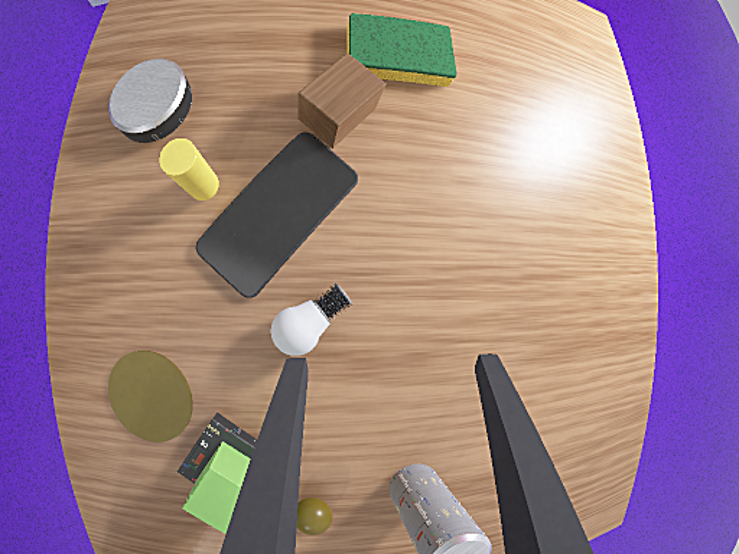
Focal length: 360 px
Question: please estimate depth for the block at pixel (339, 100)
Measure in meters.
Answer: 0.282 meters

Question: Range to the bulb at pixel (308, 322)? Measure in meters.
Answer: 0.288 meters

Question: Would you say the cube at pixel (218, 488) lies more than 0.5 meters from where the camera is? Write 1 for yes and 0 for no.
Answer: 0

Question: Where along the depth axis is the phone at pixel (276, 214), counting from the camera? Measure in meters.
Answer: 0.314 meters

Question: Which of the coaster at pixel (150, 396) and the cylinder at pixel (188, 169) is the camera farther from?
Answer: The coaster

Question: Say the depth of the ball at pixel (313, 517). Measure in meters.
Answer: 0.282 meters

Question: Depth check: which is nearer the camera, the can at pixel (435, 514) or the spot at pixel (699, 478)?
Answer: The can at pixel (435, 514)

